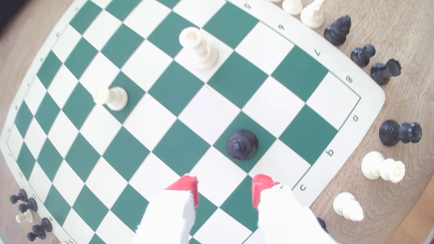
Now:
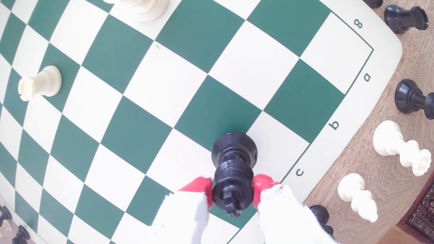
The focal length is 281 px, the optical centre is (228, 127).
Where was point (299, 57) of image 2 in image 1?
[305, 103]
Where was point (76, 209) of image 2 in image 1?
[113, 205]
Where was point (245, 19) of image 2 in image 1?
[269, 75]
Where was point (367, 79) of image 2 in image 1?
[356, 119]
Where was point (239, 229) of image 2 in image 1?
[251, 232]
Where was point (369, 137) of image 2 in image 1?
[358, 164]
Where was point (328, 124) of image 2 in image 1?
[325, 151]
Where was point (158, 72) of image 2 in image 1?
[206, 105]
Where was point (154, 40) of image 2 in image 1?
[205, 83]
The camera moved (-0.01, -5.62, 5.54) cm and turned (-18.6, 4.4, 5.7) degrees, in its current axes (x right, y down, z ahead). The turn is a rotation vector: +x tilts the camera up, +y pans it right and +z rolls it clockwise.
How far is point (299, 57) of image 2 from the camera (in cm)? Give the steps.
In image 1: (305, 103)
Lens distortion: too large to triangulate
Depth ≈ 15.1 cm
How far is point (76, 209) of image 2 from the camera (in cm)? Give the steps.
In image 1: (113, 205)
Lens distortion: too large to triangulate
Depth ≈ 18.2 cm
